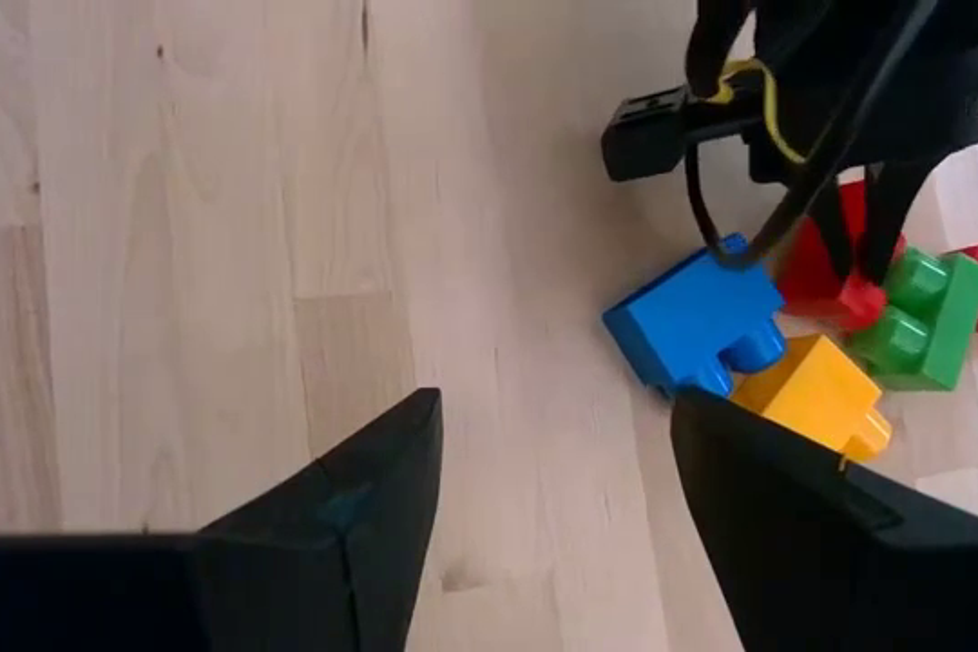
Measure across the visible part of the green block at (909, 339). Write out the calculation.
Physical size ≈ 6.3 cm
Edge pixels: (893, 389), (936, 260)
Size in the image = √((936 − 893)² + (389 − 260)²) = 136 px
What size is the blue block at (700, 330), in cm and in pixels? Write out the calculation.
Physical size ≈ 6.9 cm
Edge pixels: (636, 373), (772, 283)
Size in the image = √((772 − 636)² + (373 − 283)²) = 163 px
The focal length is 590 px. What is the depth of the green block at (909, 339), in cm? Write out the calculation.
Distance from the camera = focal length × physical size / size in the image = 590 × 6.3 / 136 = 27.3 cm
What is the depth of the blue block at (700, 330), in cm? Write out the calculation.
Distance from the camera = focal length × physical size / size in the image = 590 × 6.9 / 163 = 25.0 cm
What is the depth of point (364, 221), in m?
0.257
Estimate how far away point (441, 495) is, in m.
0.248
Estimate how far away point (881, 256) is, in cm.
24.5
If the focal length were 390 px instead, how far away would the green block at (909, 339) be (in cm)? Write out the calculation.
Distance from the camera = focal length × physical size / size in the image = 390 × 6.3 / 136 = 18.1 cm
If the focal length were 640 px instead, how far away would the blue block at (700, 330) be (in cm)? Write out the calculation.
Distance from the camera = focal length × physical size / size in the image = 640 × 6.9 / 163 = 27.1 cm
